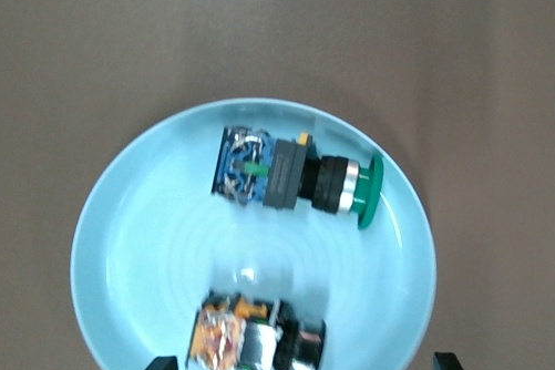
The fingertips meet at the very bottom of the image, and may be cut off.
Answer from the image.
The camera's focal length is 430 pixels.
Your fingertips get to the light blue plate located at x=158, y=240 if you move the hand eight centimetres to the left, three centimetres up and seven centimetres forward.
